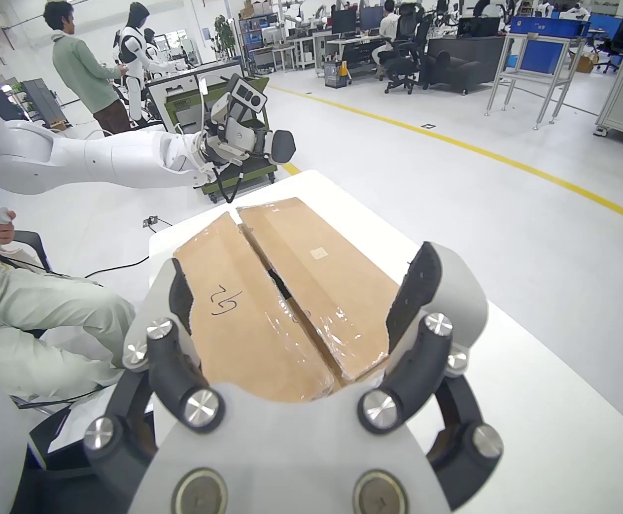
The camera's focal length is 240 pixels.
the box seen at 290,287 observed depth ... 28.2 cm.
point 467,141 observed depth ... 209.1 cm.
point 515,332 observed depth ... 38.4 cm.
